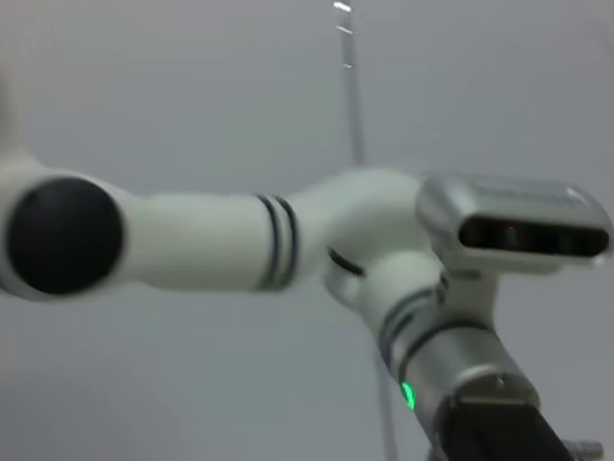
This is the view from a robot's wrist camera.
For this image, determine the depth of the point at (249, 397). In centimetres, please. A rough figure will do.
90 centimetres

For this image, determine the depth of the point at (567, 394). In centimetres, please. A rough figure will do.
93 centimetres

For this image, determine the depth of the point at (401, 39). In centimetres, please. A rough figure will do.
89 centimetres

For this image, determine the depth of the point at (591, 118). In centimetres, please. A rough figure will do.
91 centimetres

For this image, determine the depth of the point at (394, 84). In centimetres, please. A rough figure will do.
90 centimetres

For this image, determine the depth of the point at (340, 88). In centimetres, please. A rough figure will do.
89 centimetres

